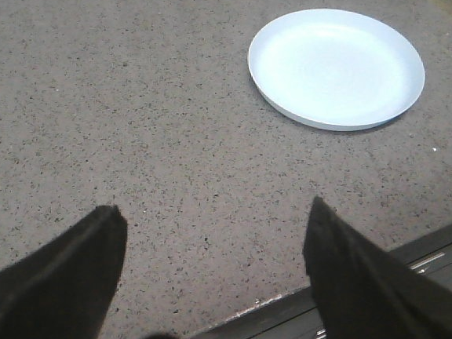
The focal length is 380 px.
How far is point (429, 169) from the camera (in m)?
0.353
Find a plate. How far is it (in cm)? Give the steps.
Position in the image: (334, 69)
Opposite edges: (249, 70), (424, 70)
Size in pixels = 424 − 249 = 175 px
Real size ≈ 18.3 cm
Depth = focal length × real size ÷ size in pixels = 380 × 18.3 ÷ 175 = 39.7 cm
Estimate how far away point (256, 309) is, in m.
0.284
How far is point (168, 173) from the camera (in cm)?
35.5
